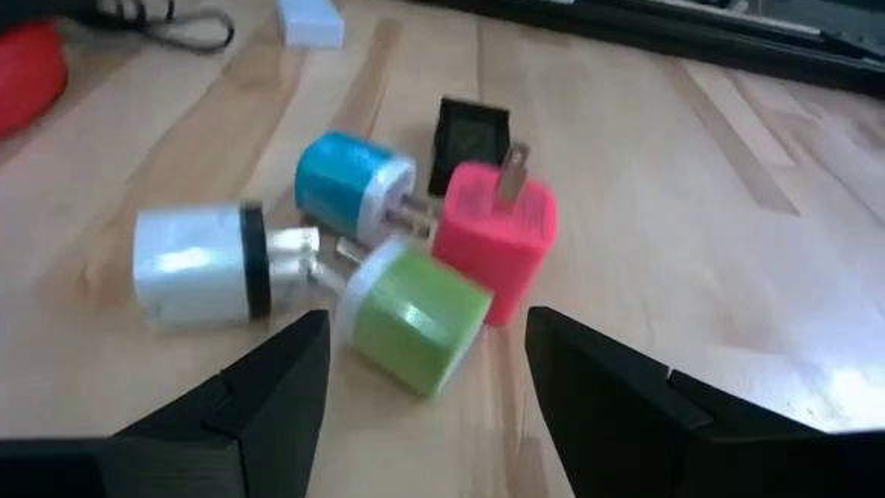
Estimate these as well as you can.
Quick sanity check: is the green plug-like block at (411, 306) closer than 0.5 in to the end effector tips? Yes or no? no
